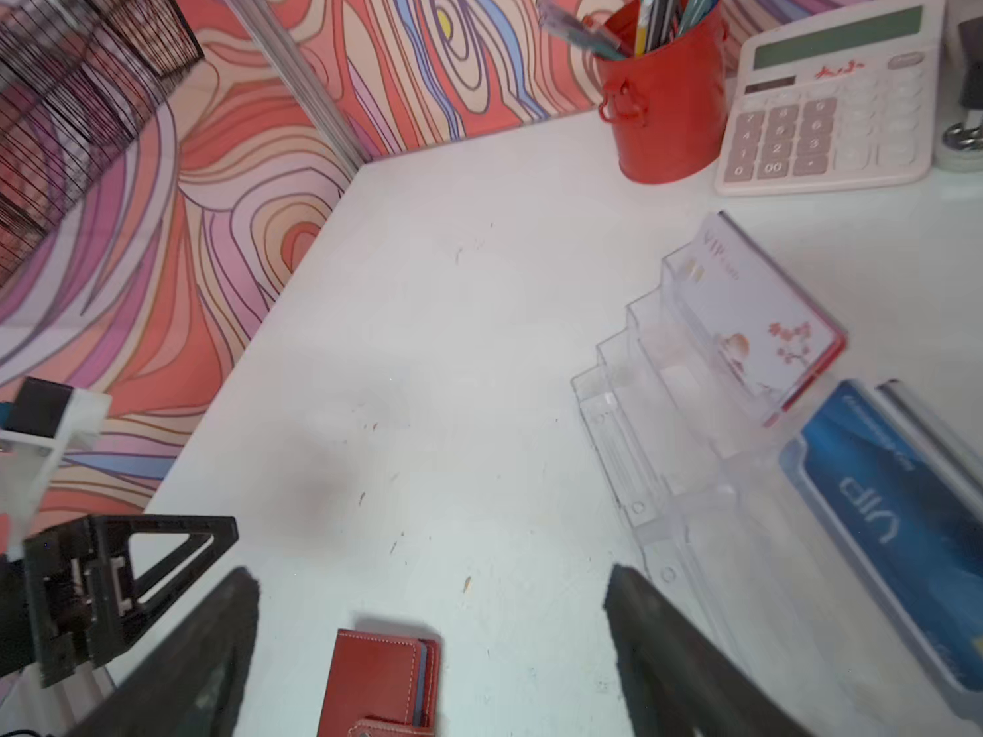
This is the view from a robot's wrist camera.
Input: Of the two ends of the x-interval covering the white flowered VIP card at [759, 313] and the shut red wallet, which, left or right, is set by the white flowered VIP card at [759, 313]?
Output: right
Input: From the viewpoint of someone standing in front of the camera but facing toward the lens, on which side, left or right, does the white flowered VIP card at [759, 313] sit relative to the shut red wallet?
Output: left
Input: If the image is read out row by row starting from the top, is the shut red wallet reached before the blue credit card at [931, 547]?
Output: no
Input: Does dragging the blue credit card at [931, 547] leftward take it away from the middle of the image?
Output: no
